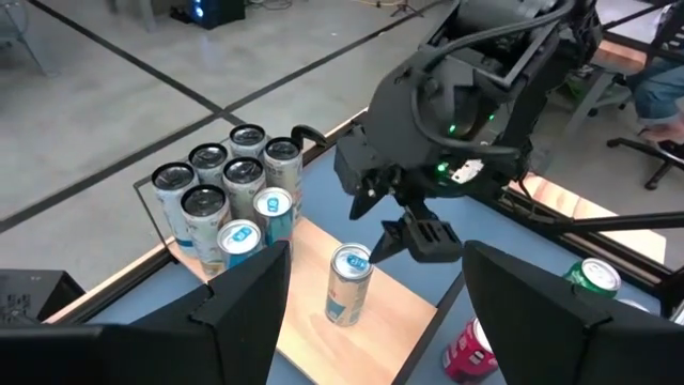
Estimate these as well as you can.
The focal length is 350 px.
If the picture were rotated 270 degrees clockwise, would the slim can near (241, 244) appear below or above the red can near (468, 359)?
below
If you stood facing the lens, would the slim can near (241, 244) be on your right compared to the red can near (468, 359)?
yes
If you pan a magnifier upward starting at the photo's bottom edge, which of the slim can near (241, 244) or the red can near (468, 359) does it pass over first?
the red can
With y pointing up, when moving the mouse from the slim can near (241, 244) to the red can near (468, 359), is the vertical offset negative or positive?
negative
